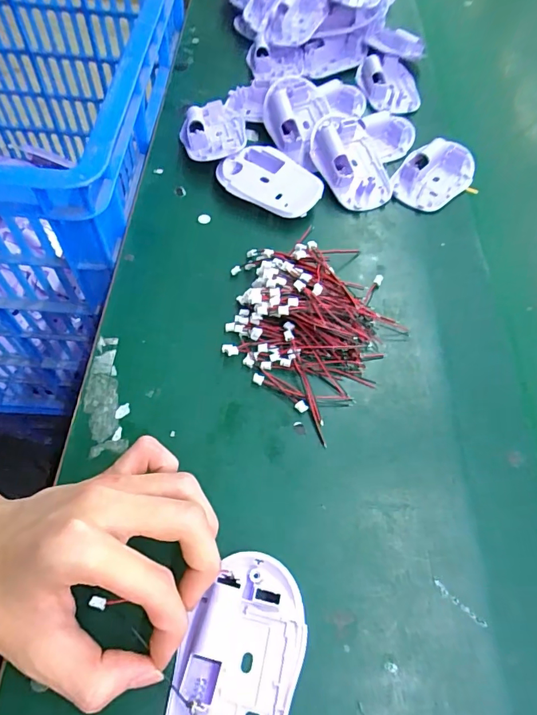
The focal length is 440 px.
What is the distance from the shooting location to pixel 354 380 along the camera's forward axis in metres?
0.31

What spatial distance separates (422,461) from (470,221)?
0.23 metres

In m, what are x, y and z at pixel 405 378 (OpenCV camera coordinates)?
(0.096, 0.015, 0.308)

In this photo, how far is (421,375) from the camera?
0.31 m

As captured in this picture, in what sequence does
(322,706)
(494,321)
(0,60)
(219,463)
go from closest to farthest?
(322,706) → (219,463) → (494,321) → (0,60)

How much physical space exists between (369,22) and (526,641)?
57.2cm

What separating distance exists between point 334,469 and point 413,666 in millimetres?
107

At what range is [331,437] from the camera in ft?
0.94

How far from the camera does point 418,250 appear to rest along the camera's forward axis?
36.4 cm

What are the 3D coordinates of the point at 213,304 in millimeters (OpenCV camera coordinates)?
(-42, -41, 336)

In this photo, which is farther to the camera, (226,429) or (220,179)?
(220,179)

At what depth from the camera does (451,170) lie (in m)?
0.41

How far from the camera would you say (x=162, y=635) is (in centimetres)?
19.9

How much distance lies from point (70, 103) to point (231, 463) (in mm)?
687

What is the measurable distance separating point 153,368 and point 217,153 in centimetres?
21.3

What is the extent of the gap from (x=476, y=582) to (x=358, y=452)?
0.09m

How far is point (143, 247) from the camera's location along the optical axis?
0.36 meters

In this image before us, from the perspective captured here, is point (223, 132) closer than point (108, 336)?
No

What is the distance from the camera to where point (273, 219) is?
372 millimetres

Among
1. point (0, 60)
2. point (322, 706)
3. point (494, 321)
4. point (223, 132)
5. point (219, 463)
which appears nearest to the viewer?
point (322, 706)

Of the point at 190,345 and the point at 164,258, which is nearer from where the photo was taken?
the point at 190,345

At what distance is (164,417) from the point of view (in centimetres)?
28.9

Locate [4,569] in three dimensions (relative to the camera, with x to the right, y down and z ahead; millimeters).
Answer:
(-115, 93, 192)
